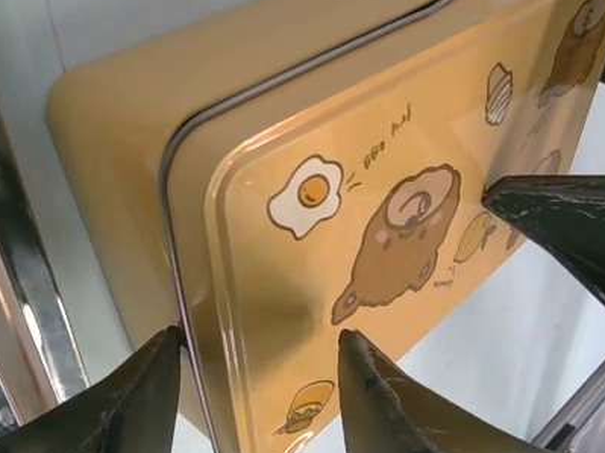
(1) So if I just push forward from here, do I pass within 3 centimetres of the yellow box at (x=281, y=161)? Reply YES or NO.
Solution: NO
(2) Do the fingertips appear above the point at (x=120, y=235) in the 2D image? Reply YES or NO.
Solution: NO
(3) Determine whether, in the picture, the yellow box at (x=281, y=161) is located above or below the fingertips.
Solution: above
